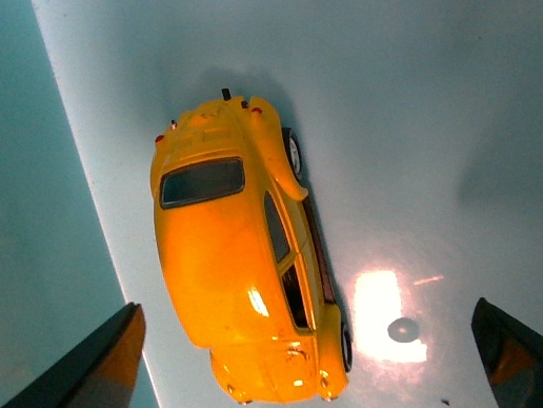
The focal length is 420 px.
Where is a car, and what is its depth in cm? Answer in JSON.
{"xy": [244, 265], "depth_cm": 10.7}
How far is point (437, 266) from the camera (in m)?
0.139
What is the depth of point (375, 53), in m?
0.126
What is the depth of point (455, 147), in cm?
12.8
